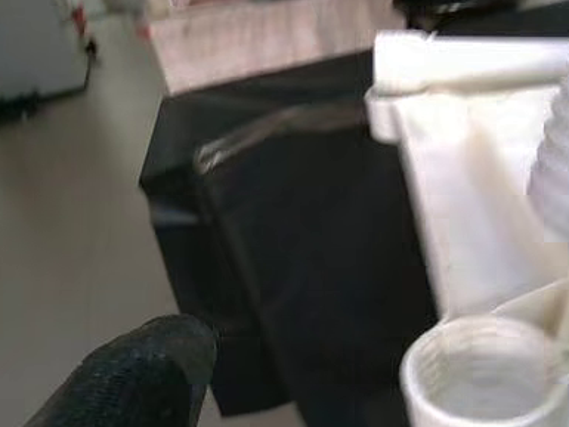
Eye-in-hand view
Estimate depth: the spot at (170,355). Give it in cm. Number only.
8.3

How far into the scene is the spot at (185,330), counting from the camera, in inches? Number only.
3.7

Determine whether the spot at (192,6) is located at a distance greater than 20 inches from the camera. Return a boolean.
true

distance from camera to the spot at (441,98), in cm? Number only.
43.2

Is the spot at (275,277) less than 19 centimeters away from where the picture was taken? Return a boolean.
false

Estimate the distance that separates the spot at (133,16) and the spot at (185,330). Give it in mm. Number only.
1174

